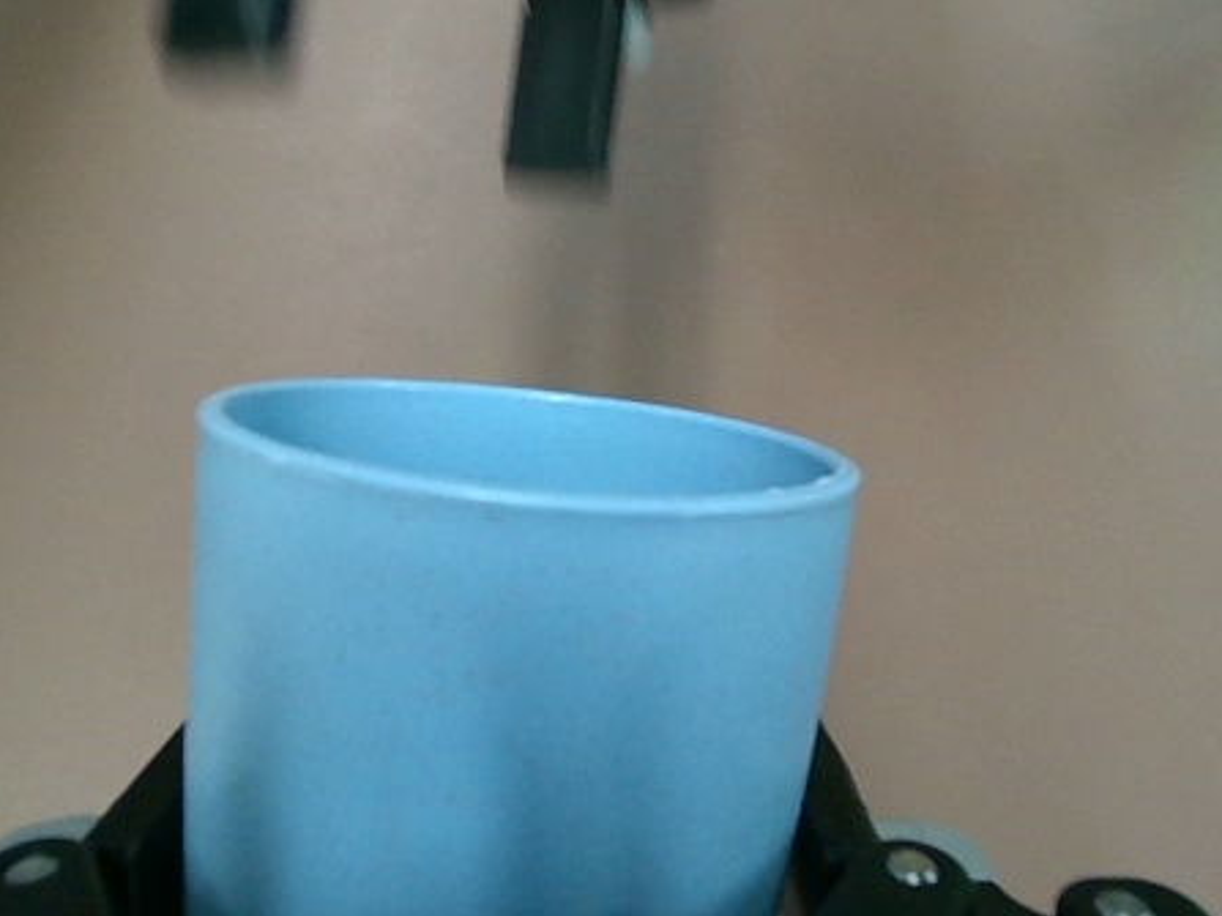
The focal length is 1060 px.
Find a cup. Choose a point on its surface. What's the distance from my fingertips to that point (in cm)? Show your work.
Where the fingertips would meet: at (507, 738), depth: about 16.4 cm
Cup: at (515, 638), depth: about 9.5 cm
Ahead = object depth - fingertip depth = 9.5 - 16.4 = -6.9 cm
Right of the fingertips: about 0.5 cm
Down from the fingertips: about -3.5 cm
Distance = sqrt(ahead^2 + right^2 + down^2) = sqrt((-6.9)^2 + 0.5^2 + (-3.5)^2) = 7.8 cm
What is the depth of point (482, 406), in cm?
15.5
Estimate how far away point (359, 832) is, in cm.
10.0
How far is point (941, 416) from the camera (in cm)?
55.3
